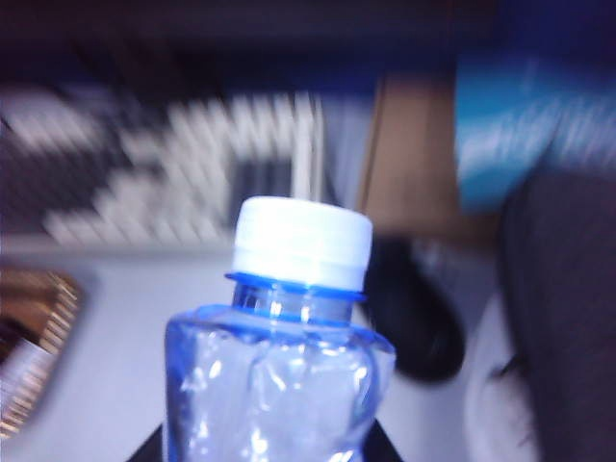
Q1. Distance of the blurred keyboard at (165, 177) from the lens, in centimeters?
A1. It's about 39.7 cm away.

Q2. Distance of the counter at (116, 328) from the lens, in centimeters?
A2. It's about 37.5 cm away.

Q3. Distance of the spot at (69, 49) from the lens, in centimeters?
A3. It's about 49.9 cm away.

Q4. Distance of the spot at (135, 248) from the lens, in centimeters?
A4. It's about 39.0 cm away.

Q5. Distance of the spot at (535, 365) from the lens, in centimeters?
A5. It's about 22.4 cm away.

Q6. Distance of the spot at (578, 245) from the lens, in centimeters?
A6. It's about 23.5 cm away.

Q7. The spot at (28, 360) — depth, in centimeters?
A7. Around 34.8 cm.

